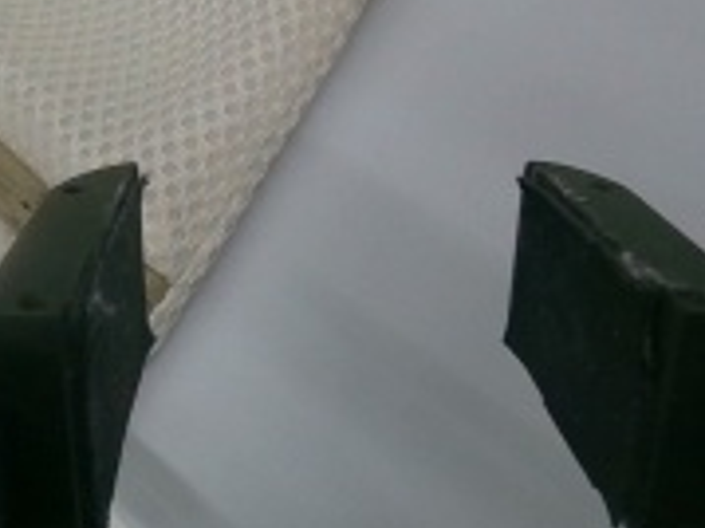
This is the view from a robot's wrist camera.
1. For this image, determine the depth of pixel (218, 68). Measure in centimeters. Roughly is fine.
17 cm
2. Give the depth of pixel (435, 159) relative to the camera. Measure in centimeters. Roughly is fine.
16 cm
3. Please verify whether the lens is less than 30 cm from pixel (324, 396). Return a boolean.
True
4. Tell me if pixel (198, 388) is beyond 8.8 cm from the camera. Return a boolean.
True
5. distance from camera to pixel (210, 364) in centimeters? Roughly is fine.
15 cm
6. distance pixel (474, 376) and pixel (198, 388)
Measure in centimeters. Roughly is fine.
5 cm
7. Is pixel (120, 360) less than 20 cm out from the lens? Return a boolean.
True
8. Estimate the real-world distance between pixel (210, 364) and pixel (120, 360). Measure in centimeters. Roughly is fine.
6 cm
